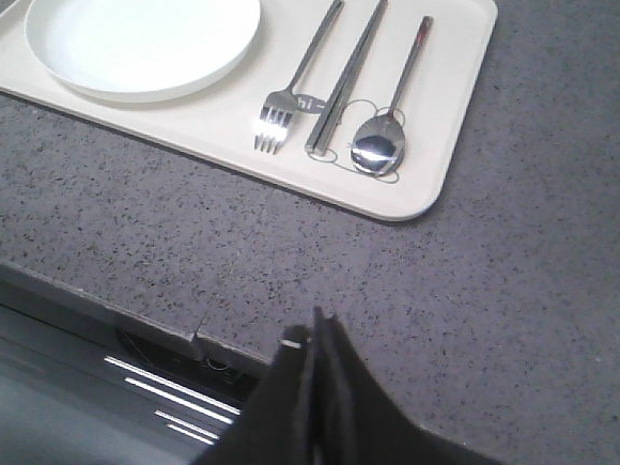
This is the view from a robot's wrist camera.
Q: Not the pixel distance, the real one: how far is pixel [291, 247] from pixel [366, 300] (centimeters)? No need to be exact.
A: 6 cm
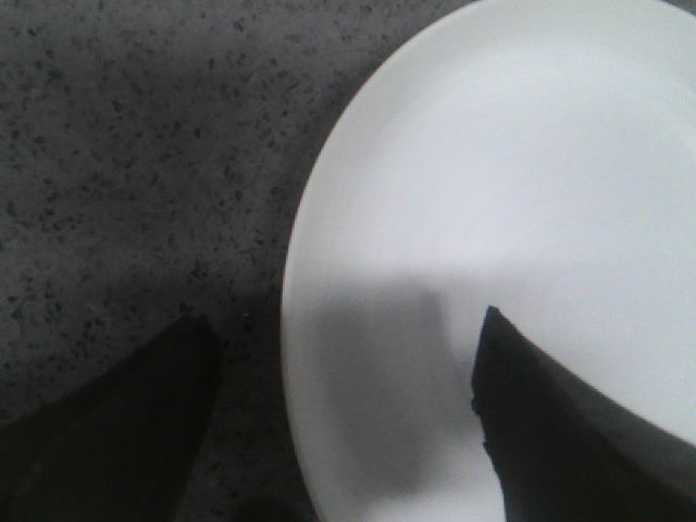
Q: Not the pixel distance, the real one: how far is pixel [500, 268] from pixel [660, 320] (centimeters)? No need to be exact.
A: 6 cm
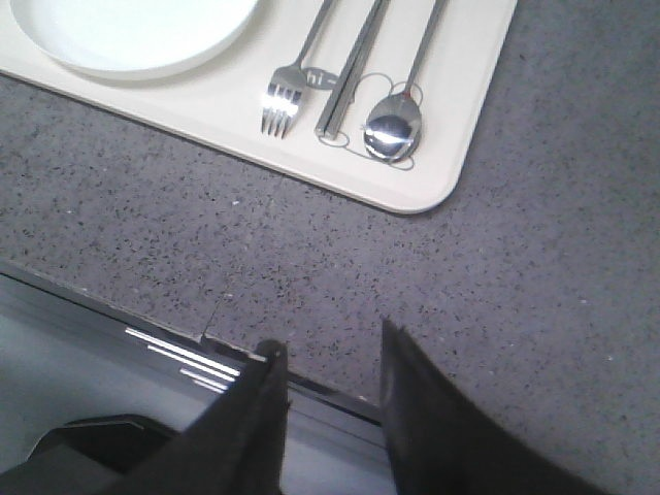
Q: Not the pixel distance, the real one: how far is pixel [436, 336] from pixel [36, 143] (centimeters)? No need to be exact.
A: 29 cm
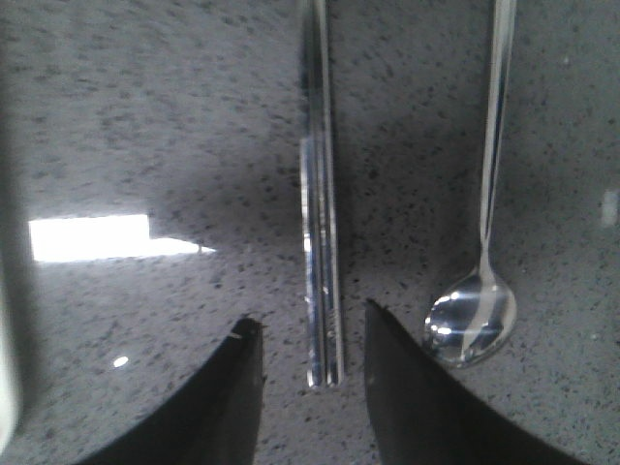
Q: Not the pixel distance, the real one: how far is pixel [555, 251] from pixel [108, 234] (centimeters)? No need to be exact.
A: 17 cm
